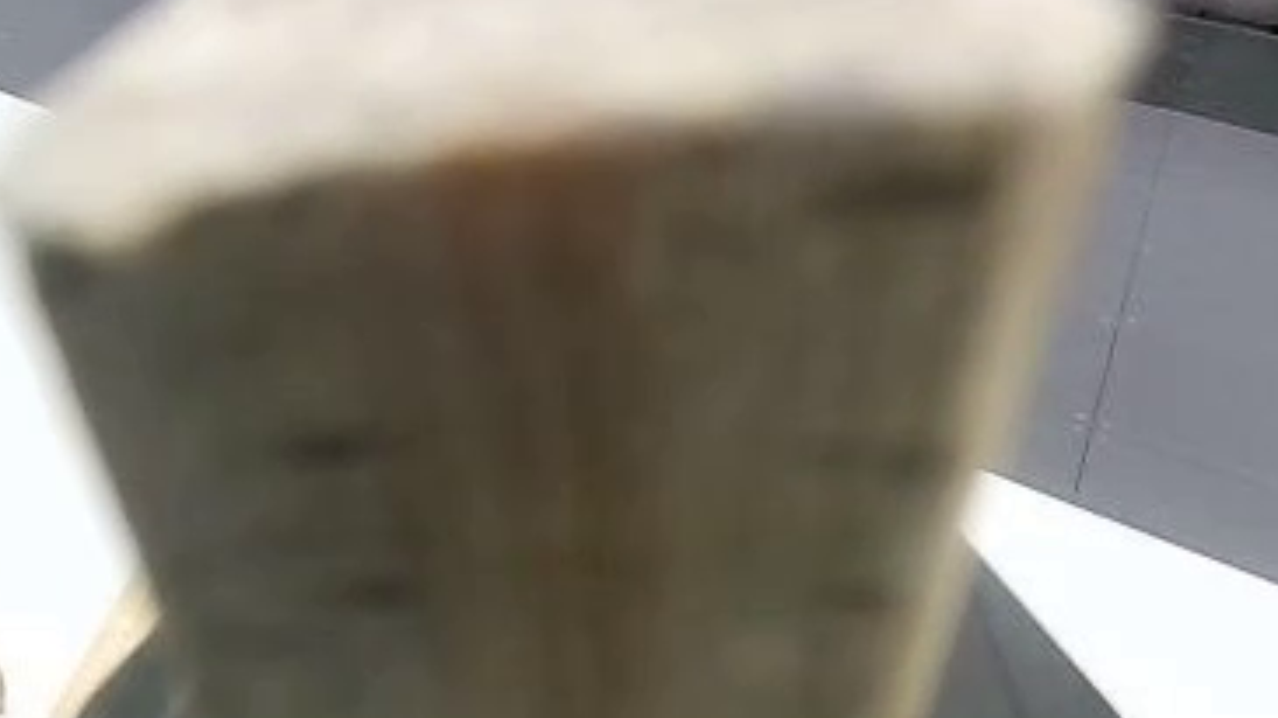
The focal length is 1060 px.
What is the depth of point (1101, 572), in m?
0.38
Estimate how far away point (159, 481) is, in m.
0.05
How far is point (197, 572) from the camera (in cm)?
4.8
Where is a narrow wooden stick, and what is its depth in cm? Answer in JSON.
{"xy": [551, 250], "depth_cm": 4.1}
